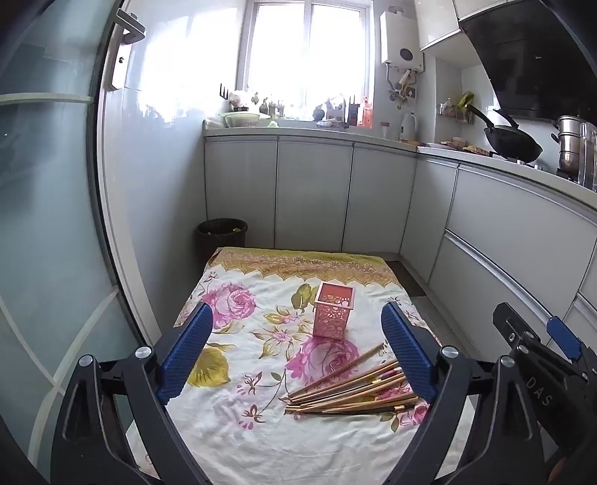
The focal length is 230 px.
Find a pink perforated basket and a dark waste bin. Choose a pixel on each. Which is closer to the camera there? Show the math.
Pink perforated basket: pixel (332, 320), depth ~ 45.4 cm
Dark waste bin: pixel (214, 228), depth ~ 119.2 cm
Compare the depths: 45.4 < 119.2
Closer to the camera: pink perforated basket
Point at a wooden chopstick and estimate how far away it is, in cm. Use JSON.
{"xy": [368, 354], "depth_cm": 43.0}
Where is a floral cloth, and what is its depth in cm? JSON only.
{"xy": [262, 352], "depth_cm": 42.9}
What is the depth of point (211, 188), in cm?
119.6
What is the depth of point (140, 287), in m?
0.441
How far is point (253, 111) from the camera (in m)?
1.532
